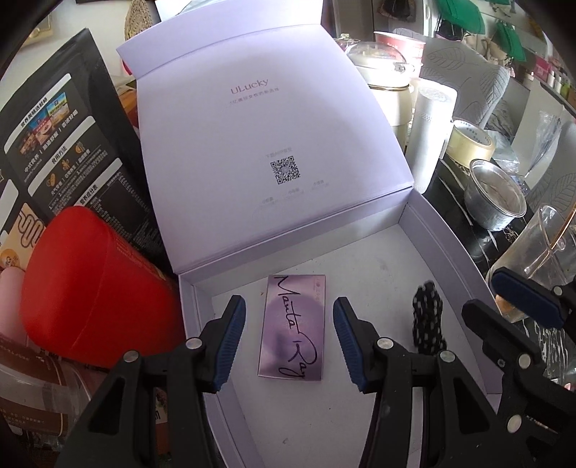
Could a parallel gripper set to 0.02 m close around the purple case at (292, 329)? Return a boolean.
False
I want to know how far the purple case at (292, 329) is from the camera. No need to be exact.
Roughly 6 in.
